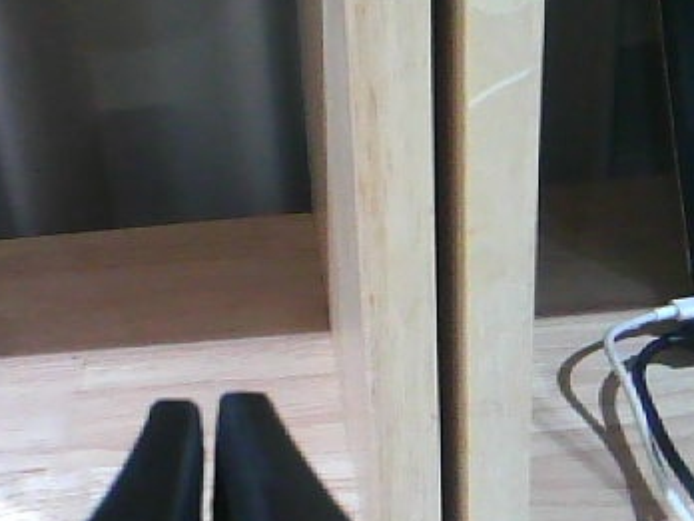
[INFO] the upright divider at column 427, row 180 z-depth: 22.4 cm
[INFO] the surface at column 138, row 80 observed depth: 59.6 cm
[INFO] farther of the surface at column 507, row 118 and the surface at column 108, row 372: the surface at column 108, row 372
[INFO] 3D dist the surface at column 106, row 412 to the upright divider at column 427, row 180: 23.0 cm
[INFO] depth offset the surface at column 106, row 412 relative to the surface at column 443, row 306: 15.1 cm
